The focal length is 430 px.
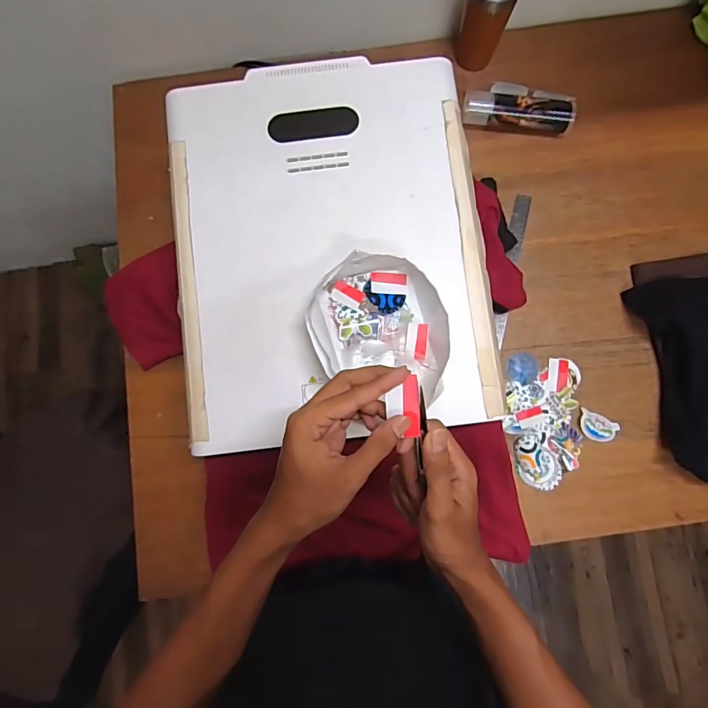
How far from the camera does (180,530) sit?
68.1cm

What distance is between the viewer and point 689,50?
792 millimetres

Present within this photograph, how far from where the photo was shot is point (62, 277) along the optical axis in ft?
5.13

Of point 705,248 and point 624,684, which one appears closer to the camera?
point 705,248

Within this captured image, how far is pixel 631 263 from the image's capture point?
0.74m

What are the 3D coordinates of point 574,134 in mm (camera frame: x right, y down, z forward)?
(389, -387, 767)

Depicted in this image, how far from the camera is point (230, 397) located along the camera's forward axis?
54.2 cm

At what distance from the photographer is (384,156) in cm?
58.3

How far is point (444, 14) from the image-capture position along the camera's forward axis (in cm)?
76.5

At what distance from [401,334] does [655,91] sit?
69.9 cm

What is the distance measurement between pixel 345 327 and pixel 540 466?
1.299 feet

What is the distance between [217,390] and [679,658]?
69.67 inches

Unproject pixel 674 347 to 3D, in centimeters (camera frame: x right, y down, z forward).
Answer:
(50.5, -1.1, 68.5)

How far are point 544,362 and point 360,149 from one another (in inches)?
17.31

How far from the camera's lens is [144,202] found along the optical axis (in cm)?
75.8

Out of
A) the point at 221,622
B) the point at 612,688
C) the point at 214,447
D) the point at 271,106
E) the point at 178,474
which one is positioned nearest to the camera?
the point at 221,622

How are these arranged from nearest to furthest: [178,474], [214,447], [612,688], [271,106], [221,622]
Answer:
[221,622]
[214,447]
[271,106]
[178,474]
[612,688]

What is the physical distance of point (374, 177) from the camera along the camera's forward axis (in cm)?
58.2

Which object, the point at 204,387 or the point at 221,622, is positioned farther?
the point at 204,387

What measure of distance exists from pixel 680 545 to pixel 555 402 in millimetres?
1185

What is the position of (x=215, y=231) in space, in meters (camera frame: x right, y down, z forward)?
(-0.179, -0.158, 0.560)

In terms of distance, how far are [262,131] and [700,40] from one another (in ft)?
2.72
